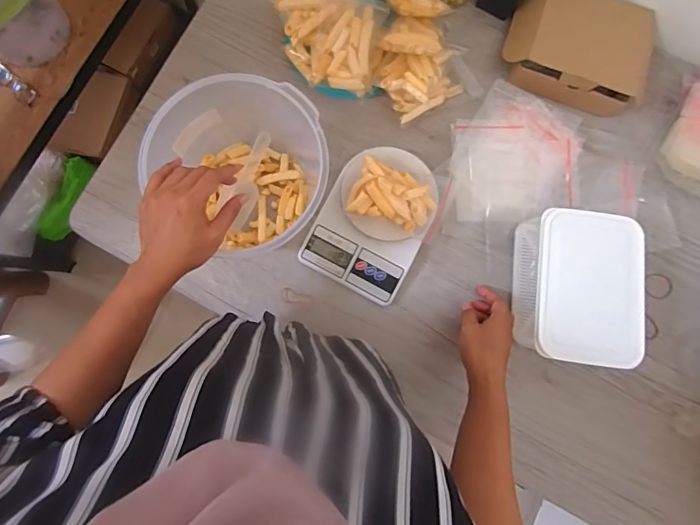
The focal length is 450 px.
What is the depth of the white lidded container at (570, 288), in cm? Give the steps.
Edges: (578, 209), (578, 364)
Physical size ≈ 20.6 cm
Size in pixels = 364 − 209 = 155 px
Distance = focal length × physical size / size in pixels = 450 × 20.6 / 155 = 59.8 cm
